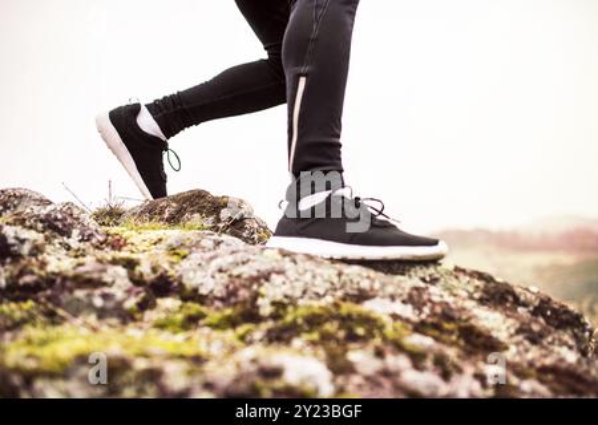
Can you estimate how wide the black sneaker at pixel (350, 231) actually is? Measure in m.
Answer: 0.102 meters
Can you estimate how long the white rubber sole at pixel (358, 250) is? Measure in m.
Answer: 0.261 meters
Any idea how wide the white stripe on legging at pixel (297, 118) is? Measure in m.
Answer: 0.008 meters
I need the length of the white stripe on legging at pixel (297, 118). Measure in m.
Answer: 0.143 meters
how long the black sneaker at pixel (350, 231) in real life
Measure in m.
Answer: 0.248 meters
